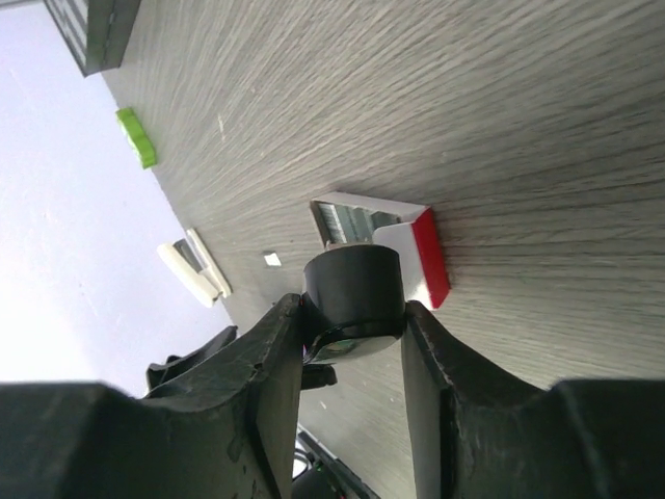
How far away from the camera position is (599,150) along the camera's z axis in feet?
0.311

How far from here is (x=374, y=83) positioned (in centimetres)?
15.2

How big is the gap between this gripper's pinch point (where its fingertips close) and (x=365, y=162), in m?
0.062

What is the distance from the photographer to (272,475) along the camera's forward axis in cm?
8.9

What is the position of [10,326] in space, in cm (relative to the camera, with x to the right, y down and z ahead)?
(-47.4, 11.5, 69.1)

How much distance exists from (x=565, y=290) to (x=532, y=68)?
0.060 m

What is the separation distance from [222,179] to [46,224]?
1.588ft

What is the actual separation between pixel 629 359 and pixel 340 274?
0.262 feet

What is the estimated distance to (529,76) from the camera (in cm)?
10.1

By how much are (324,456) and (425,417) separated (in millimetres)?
533

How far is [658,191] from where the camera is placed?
88 millimetres

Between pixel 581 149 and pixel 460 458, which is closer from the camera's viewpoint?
pixel 460 458

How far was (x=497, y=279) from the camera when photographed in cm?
14.3

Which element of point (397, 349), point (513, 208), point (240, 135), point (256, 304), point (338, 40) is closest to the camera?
point (513, 208)

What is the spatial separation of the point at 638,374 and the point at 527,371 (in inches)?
1.66

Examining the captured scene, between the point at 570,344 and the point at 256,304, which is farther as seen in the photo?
the point at 256,304

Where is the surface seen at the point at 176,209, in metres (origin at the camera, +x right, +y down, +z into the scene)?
(-0.224, -0.057, 0.664)

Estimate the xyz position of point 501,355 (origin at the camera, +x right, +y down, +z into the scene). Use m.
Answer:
(0.062, 0.039, 0.161)

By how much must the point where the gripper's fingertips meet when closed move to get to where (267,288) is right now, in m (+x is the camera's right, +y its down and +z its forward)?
(-0.067, 0.016, 0.272)

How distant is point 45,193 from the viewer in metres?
0.709

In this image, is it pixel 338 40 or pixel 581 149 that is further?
pixel 338 40

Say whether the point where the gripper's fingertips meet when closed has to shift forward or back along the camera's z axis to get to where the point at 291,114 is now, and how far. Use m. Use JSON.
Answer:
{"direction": "forward", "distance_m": 0.066}

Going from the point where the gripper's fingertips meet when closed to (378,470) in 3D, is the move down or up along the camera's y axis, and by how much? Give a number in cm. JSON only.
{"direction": "down", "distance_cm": 17.6}

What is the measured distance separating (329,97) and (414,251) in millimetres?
72

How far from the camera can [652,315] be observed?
0.332 ft

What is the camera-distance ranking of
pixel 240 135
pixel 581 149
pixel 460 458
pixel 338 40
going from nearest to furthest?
pixel 460 458, pixel 581 149, pixel 338 40, pixel 240 135

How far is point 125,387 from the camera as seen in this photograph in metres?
0.756
